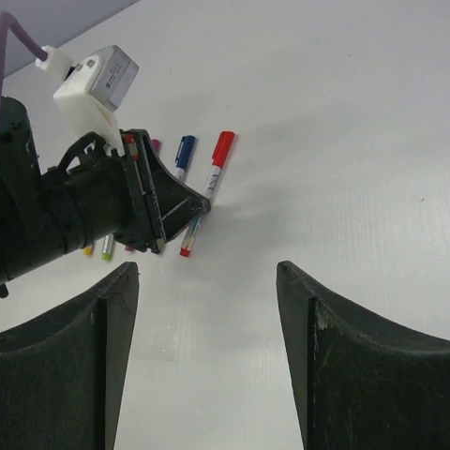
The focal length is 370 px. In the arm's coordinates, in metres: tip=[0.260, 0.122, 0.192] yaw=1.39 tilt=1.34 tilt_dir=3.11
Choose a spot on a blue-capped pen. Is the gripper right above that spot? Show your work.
Blue-capped pen: at (187, 142)
Where the gripper would land: (332, 323)
Gap right in the image ≈ -0.130 m
Gap up in the image ≈ 0.210 m
Image right, in the arm's axes = (cos(yaw), sin(yaw)) = (cos(1.39), sin(1.39)) = (0.180, 0.984)
Image up, in the arm's axes = (-sin(yaw), cos(yaw)) = (-0.984, 0.180)
Move = gap right × image right + gap up × image up = -0.130 × (0.180, 0.984) + 0.210 × (-0.984, 0.180) = (-0.230, -0.090) m
New position = tip + move = (0.260, 0.122) + (-0.230, -0.090) = (0.030, 0.032) m
Length of the move = √((-0.230)² + (-0.090)²) = 0.247 m
Lined up (within 0.02 m)? 0.247 ≥ 0.02, so no
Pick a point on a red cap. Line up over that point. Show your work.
Red cap: at (227, 136)
Where the gripper would land: (332, 323)
Gap right in the image ≈ -0.080 m
Gap up in the image ≈ 0.200 m
Image right, in the arm's axes = (cos(yaw), sin(yaw)) = (cos(1.39), sin(1.39)) = (0.180, 0.984)
Image up, in the arm's axes = (-sin(yaw), cos(yaw)) = (-0.984, 0.180)
Move = gap right × image right + gap up × image up = -0.080 × (0.180, 0.984) + 0.200 × (-0.984, 0.180) = (-0.211, -0.043) m
New position = tip + move = (0.260, 0.122) + (-0.211, -0.043) = (0.049, 0.079) m
Length of the move = √((-0.211)² + (-0.043)²) = 0.215 m
Lined up before the move (within 0.02 m)? 0.215 ≥ 0.02, so no
